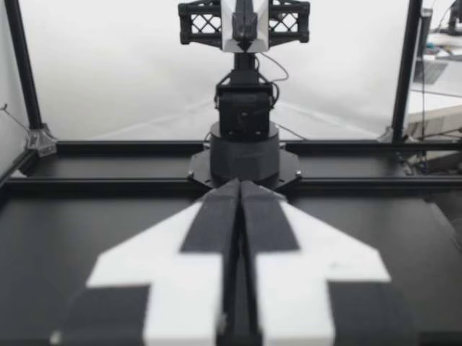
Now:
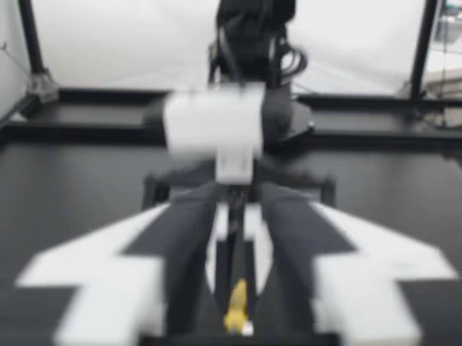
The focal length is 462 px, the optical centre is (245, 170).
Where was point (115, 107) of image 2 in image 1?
[111, 159]
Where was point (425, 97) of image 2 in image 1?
[407, 141]
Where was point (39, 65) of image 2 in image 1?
[37, 120]
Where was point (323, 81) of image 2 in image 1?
[310, 126]
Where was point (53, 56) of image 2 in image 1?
[51, 111]
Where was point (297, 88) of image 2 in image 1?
[285, 134]
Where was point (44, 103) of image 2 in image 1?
[42, 158]
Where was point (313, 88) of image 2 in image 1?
[301, 134]
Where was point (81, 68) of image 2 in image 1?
[77, 121]
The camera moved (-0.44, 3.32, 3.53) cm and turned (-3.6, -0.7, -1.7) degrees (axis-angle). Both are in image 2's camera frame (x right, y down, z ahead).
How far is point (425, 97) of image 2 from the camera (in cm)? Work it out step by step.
Match in image 1: (407, 141)
Lens distortion: small
With the camera's turn undone = (407, 141) rotated by (3.6, 0.7, 1.7) degrees = (416, 116)
Shift in y = 116 - 97 = 19 px
Pixels from centre = 116 - 170 = -54 px
Depth = (focal length * move down - pixels from centre * move ahead) / shift = (462 * 3.32 - (-54) * 3.53) / 19 = (1533.84 - (-190.62)) / 19 = 1724.46 / 19 = 90.8 cm
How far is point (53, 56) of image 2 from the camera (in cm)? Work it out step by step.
Match in image 1: (51, 111)
Lens distortion: small
With the camera's turn undone = (51, 111) rotated by (3.6, 0.7, 1.7) degrees = (58, 76)
Shift in y = 76 - 56 = 20 px
Pixels from centre = 76 - 170 = -94 px
Depth = (focal length * move down - pixels from centre * move ahead) / shift = (462 * 3.32 - (-94) * 3.53) / 20 = (1533.84 - (-331.82)) / 20 = 1865.66 / 20 = 93.3 cm
